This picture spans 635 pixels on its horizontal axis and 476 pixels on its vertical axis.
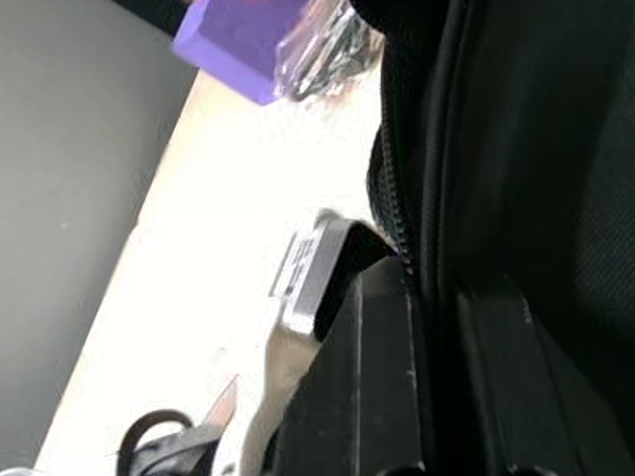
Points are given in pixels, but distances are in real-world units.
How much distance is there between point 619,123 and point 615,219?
1.9 cm

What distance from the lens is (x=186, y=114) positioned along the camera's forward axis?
0.764m

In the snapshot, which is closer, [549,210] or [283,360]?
[549,210]

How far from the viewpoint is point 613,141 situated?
10.5 centimetres

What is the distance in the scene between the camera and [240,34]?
0.514 m

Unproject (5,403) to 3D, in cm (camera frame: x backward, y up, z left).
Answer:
(-69.9, -17.5, 33.0)

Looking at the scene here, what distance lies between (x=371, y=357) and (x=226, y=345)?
372 millimetres

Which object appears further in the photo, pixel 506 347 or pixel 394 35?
pixel 394 35

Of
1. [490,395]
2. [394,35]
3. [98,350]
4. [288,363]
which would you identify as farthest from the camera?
[98,350]

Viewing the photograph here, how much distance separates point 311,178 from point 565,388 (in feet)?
1.244

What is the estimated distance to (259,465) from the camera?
0.167 m

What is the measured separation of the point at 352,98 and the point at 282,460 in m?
0.399

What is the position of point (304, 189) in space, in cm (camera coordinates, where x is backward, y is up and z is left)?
(-43.8, 3.3, 0.9)

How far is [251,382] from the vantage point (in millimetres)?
182

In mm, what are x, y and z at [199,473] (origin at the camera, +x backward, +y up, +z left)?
(-187, -68, 34)

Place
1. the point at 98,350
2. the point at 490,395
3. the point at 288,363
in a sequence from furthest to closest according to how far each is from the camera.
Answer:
the point at 98,350 > the point at 288,363 > the point at 490,395

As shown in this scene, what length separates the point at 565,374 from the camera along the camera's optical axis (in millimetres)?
66

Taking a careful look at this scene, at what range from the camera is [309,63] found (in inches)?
18.77

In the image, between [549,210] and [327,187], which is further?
[327,187]

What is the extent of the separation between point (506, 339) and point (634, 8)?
0.081 meters

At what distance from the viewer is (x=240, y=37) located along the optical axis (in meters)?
0.514

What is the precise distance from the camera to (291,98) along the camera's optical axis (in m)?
0.477

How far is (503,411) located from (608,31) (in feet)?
0.279
